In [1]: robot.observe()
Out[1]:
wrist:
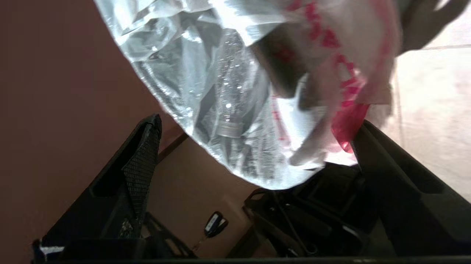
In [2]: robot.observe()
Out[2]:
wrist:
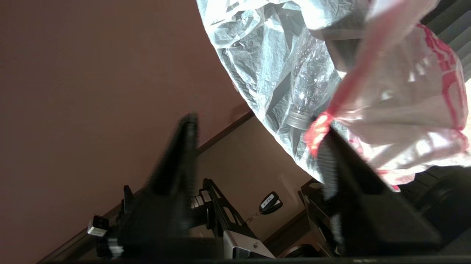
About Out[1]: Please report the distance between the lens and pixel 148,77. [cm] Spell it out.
Thirty-one centimetres.

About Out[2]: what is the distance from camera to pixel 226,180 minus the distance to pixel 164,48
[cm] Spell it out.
Twenty-eight centimetres.

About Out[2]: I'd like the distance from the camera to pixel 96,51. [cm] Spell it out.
Sixty-one centimetres.

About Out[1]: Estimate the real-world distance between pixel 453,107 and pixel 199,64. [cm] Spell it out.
Thirty-seven centimetres.

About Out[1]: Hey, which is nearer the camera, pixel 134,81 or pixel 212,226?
Pixel 212,226.

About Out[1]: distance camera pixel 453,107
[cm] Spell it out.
Thirty-four centimetres.

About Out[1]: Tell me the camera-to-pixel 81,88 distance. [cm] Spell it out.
Sixty centimetres.

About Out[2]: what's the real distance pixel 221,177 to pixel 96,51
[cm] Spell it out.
Fifty-nine centimetres.

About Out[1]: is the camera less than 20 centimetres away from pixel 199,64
No.

